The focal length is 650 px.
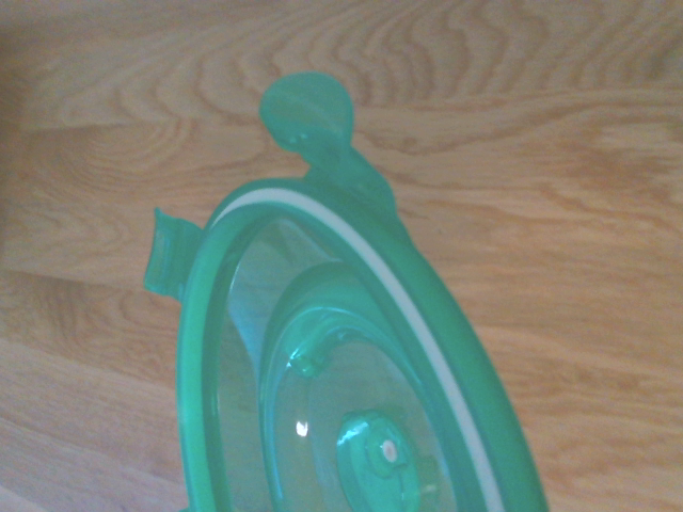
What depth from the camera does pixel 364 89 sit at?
11.17 inches

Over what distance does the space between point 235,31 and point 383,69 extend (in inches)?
3.81

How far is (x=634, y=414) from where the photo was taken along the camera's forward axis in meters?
0.216

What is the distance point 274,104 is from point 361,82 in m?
0.050

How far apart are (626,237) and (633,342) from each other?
1.39 inches

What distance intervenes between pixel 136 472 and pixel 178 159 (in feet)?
0.573

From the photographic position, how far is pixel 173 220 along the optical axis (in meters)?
0.353

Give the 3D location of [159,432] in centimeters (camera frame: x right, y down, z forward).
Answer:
(-9.9, 9.9, 35.3)

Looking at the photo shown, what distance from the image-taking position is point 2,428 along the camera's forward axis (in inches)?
17.36

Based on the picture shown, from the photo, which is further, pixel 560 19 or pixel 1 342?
pixel 1 342

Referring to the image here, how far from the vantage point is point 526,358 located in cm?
23.8

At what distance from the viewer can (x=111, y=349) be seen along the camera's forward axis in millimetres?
379

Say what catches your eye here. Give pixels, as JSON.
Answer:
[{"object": "lid", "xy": [342, 396]}]

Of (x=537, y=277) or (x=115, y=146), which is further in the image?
(x=115, y=146)

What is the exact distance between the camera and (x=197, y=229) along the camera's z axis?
0.342 m

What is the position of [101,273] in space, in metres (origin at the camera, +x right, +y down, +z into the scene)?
(-0.143, 0.014, 0.388)

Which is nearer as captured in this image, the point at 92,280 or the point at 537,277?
the point at 537,277

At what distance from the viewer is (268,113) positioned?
1.034 ft
